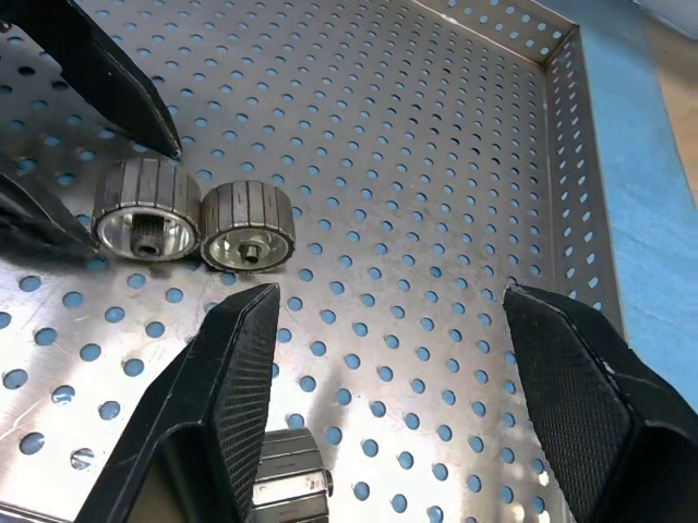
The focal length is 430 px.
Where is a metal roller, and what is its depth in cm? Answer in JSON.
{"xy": [146, 201], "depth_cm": 13.7}
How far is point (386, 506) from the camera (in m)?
0.15
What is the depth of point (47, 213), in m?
0.13
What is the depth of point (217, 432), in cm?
6.1
